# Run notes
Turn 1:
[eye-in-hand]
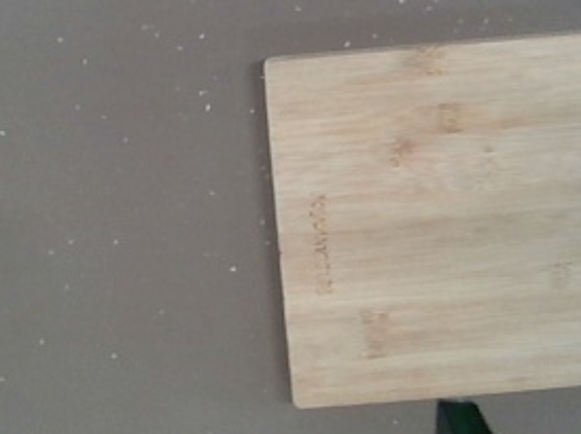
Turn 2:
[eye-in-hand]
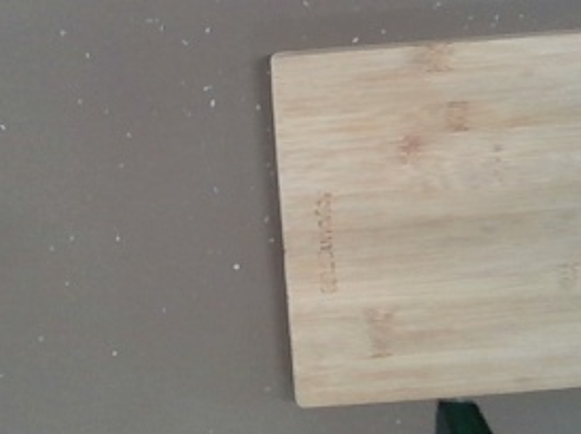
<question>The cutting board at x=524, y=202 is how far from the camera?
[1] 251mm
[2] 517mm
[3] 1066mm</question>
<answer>[2] 517mm</answer>
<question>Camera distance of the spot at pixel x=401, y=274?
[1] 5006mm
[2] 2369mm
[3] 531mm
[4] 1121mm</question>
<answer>[3] 531mm</answer>
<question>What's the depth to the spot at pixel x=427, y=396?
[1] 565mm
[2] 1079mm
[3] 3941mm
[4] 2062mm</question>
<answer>[1] 565mm</answer>
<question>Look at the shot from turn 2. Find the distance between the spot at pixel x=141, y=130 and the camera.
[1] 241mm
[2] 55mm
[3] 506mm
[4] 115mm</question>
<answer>[3] 506mm</answer>
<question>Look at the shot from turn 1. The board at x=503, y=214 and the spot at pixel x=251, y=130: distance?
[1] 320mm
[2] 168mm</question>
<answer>[2] 168mm</answer>
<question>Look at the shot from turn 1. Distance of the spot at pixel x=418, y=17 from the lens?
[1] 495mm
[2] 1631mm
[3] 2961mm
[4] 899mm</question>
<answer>[1] 495mm</answer>
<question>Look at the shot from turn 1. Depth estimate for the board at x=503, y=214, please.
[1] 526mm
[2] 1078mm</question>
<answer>[1] 526mm</answer>
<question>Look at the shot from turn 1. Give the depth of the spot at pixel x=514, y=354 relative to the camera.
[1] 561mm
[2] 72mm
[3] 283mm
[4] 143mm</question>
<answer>[1] 561mm</answer>
